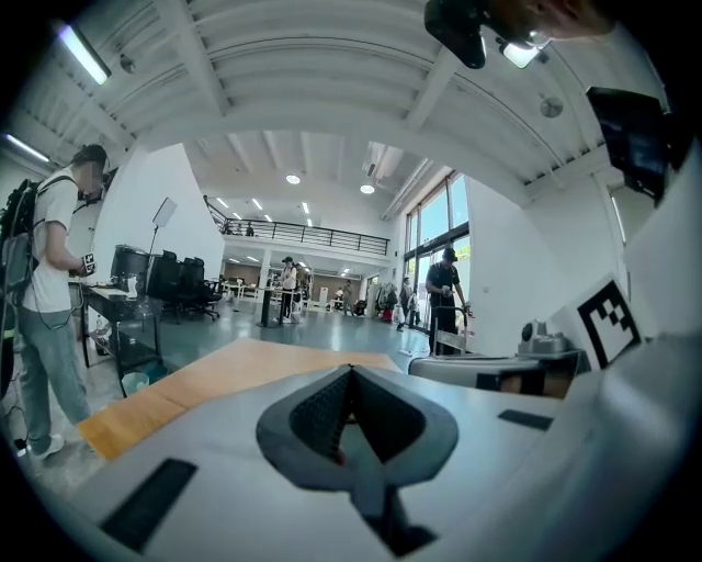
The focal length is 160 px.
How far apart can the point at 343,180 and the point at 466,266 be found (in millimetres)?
5703

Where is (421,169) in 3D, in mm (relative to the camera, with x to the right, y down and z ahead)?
(2137, -3354, 4093)

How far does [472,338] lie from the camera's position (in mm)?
2496

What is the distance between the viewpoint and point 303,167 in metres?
5.879

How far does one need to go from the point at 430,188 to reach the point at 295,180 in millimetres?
4956

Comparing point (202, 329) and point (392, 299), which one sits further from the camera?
point (392, 299)

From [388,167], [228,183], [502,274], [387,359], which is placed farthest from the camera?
[228,183]

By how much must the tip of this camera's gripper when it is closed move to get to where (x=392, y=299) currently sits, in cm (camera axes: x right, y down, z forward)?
(156.7, 54.8, 585.1)

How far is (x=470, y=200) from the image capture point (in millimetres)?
2852

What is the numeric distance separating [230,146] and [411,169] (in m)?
6.742

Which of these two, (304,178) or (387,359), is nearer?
(387,359)

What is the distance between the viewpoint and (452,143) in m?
1.309

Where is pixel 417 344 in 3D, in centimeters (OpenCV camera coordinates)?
(143.9, 130.0, 323.8)

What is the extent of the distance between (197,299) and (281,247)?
13.502 ft

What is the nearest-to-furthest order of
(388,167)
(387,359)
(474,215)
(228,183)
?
1. (387,359)
2. (474,215)
3. (388,167)
4. (228,183)

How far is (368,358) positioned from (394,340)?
272.2 centimetres

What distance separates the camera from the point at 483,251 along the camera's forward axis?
2517 millimetres

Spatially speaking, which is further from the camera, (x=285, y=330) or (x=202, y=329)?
(x=285, y=330)

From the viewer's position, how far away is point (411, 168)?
185.89 inches

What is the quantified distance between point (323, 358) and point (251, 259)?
289.08 inches

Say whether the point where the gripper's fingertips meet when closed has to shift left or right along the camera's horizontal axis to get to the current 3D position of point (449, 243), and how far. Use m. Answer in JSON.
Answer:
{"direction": "right", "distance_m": 2.607}

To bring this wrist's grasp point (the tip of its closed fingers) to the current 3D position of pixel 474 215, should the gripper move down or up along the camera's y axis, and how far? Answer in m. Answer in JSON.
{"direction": "up", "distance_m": 1.421}

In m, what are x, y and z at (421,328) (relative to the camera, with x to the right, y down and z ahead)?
(2.183, 1.389, 4.660)

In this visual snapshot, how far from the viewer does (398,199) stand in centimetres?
565.7

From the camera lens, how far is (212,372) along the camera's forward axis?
53.7 centimetres

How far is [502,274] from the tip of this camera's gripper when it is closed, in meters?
3.118

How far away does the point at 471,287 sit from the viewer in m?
2.736
